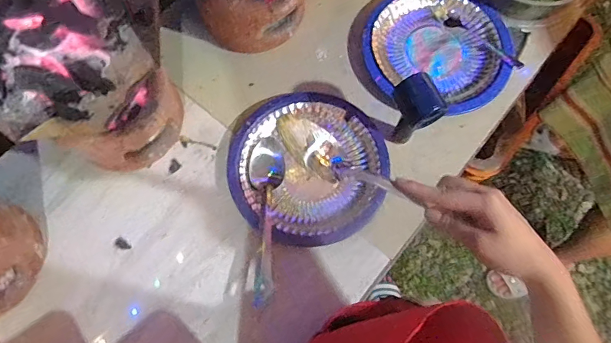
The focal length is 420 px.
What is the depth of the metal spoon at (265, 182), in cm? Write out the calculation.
Edge pixels: (266, 137), (266, 302)
Real size across the line of sight ≈ 25.7 cm
Size in the image = 302 − 137 = 165 px
Distance from the camera = focal length × real size ÷ size in the image = 420 × 25.7 ÷ 165 = 65.4 cm
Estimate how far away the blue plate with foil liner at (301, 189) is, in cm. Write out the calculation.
Edge pixels: (225, 168), (390, 168)
Real size across the line of sight ≈ 26.9 cm
Size in the image = 390 − 225 = 165 px
Distance from the camera = focal length × real size ÷ size in the image = 420 × 26.9 ÷ 165 = 68.5 cm
